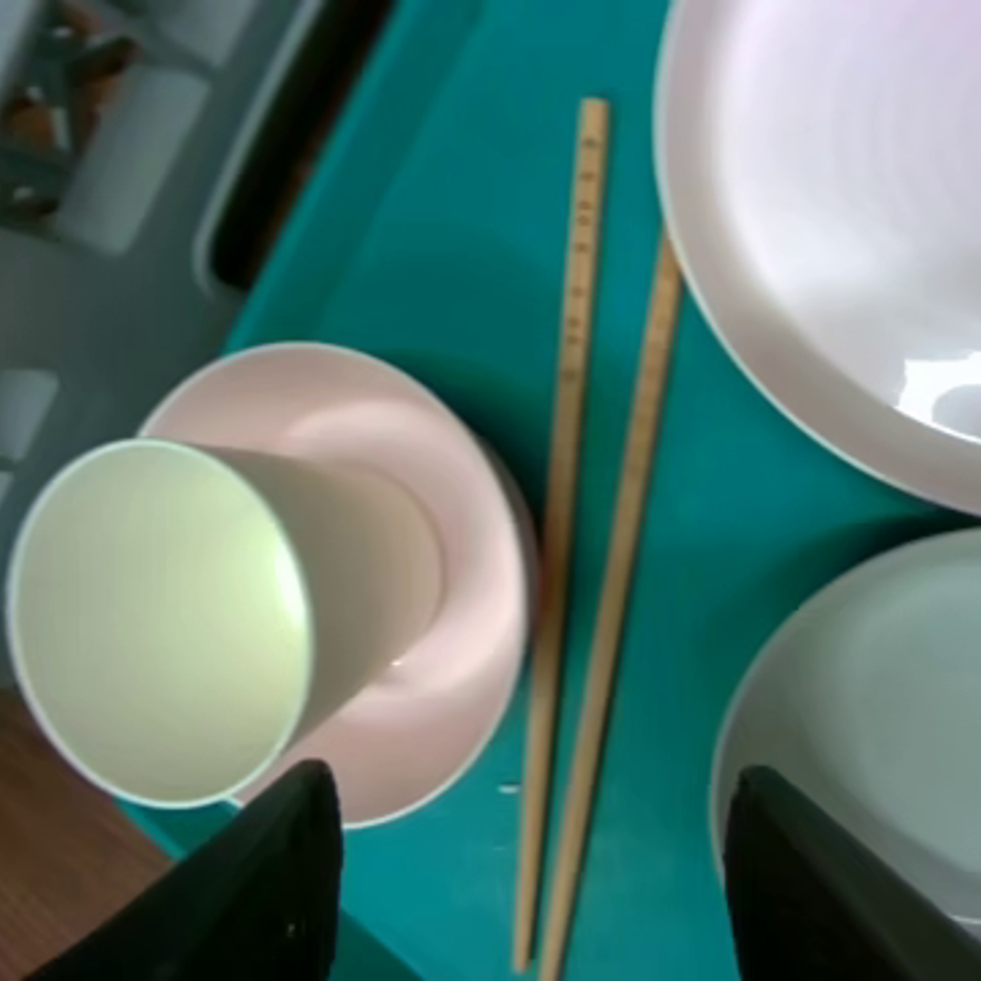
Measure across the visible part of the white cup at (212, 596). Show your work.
Real size ≈ 7.3 cm
Edges: (92, 452), (317, 722)
Size in pixels = √((317 - 92)² + (722 - 452)²) = 351 px
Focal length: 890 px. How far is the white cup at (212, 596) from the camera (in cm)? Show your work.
Distance = focal length × real size / size in pixels = 890 × 7.3 / 351 = 18.5 cm
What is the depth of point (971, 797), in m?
0.211
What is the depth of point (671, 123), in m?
0.206
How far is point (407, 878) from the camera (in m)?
0.263
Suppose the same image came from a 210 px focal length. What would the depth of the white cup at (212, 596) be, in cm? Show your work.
Distance = focal length × real size / size in pixels = 210 × 7.3 / 351 = 4.4 cm
